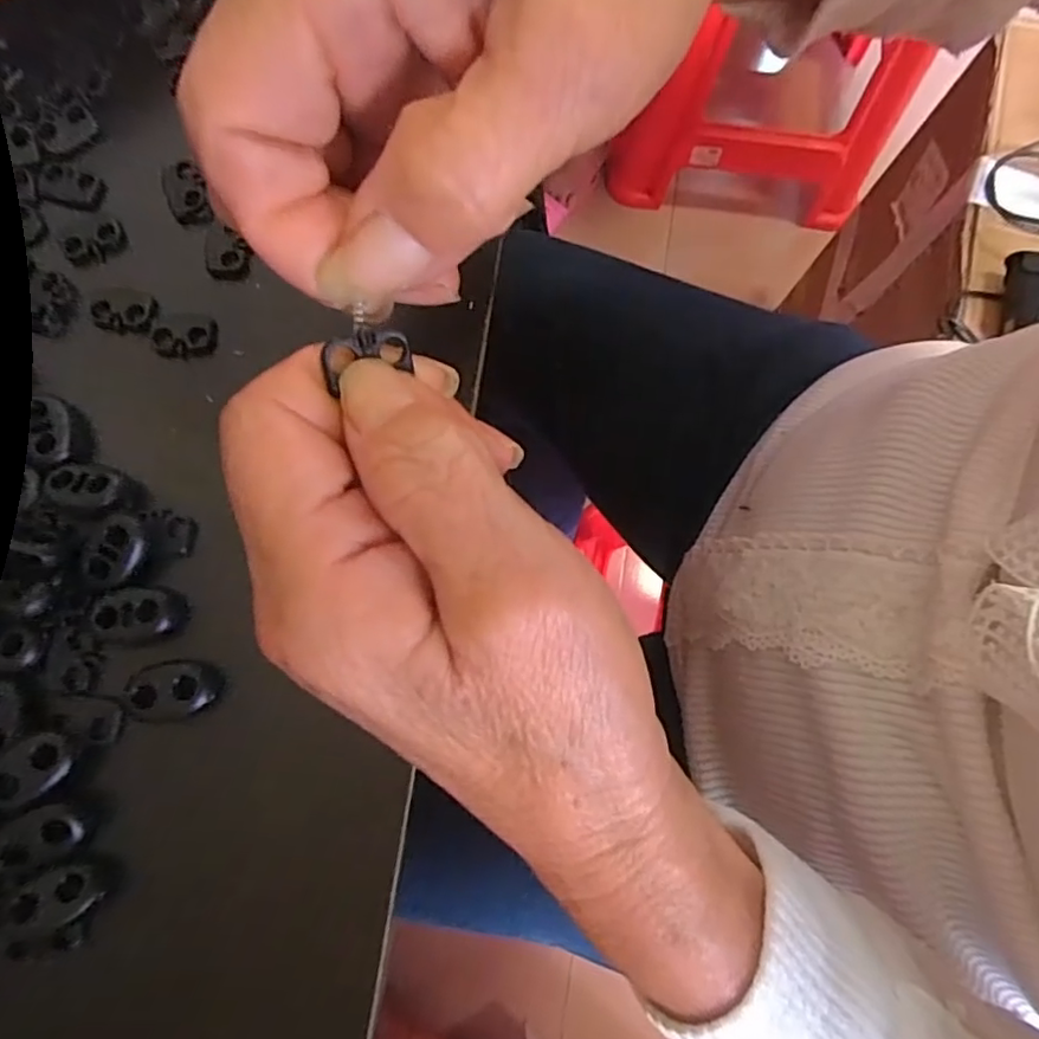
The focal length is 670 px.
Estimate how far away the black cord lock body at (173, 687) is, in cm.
17.3
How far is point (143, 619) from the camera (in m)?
0.175
